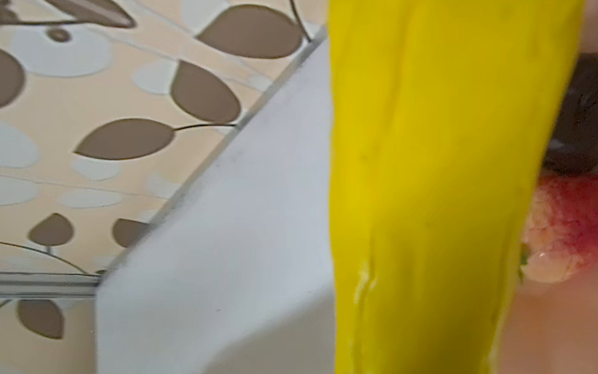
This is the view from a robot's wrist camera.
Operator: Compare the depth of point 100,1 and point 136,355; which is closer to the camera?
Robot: Point 100,1.
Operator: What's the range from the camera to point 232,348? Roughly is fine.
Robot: Approx. 502 millimeters.
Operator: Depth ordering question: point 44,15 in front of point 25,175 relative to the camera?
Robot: Yes.
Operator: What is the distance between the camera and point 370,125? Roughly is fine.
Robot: Approx. 65 millimeters.
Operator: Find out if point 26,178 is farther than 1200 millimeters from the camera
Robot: No.
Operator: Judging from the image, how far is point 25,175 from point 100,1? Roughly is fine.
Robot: Approx. 293 millimeters.
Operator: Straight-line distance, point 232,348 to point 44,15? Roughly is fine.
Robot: Approx. 343 millimeters.
